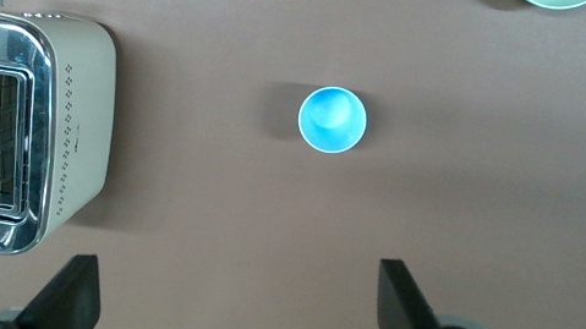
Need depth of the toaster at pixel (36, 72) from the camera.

approx. 18.1 inches

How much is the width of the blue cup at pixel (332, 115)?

approx. 3.4 inches

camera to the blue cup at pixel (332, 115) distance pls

approx. 24.4 inches

